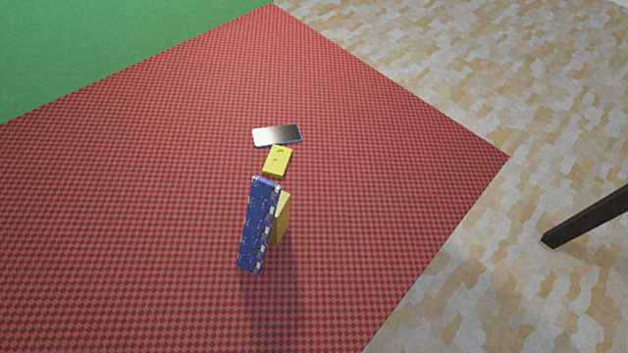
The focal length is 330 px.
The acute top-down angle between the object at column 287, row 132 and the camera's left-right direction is 15°.
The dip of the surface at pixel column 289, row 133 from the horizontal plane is 0°.
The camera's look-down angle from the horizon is 56°.
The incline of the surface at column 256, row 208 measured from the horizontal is 65°.
